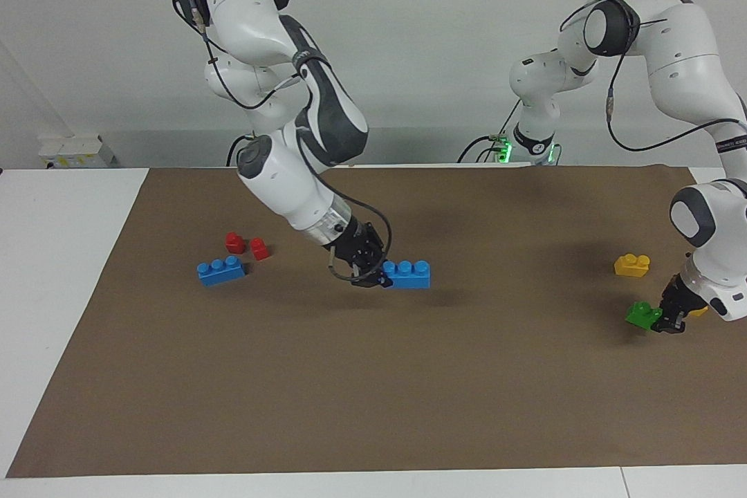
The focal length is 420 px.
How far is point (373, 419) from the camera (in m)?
0.837
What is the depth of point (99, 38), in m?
1.526
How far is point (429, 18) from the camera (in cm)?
152.7
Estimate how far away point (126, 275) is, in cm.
101.1
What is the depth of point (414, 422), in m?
0.836
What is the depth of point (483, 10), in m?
1.501
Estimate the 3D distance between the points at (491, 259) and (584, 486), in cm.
51.0
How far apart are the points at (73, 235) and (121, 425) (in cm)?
54.1
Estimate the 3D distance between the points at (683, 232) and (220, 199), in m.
1.084
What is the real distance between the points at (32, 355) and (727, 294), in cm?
135.8
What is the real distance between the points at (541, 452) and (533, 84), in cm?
87.7
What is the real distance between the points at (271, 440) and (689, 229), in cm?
85.3
